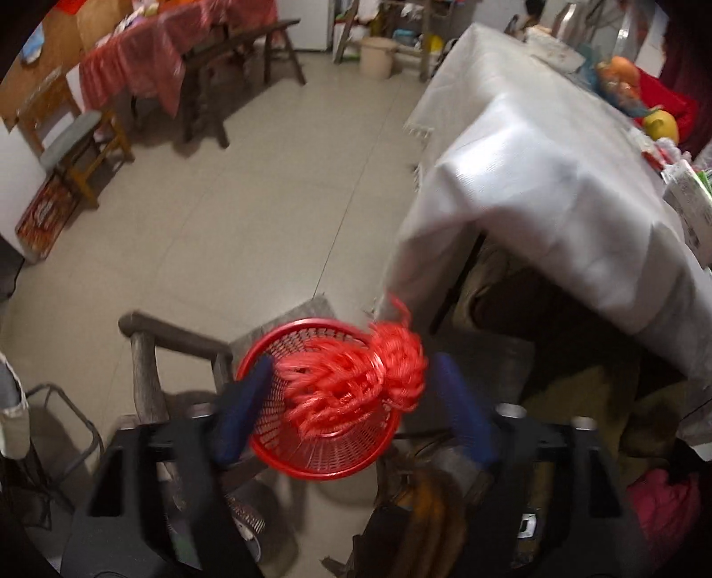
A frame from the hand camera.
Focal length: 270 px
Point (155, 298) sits 0.769 meters from the camera.
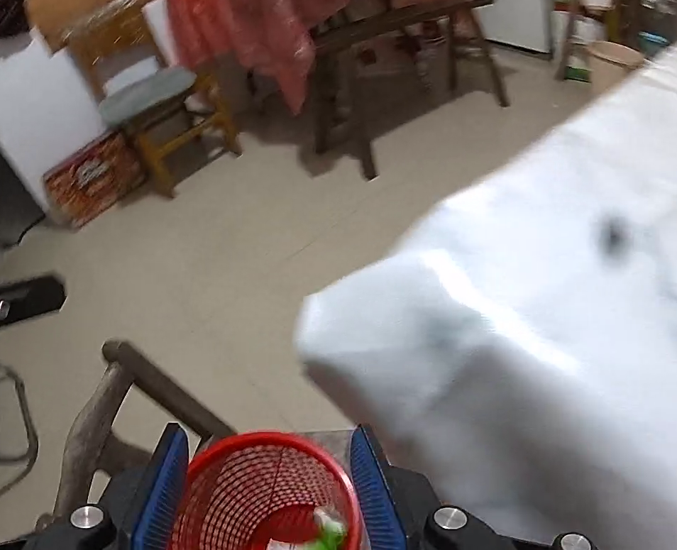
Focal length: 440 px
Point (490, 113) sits 1.702 meters from the camera.
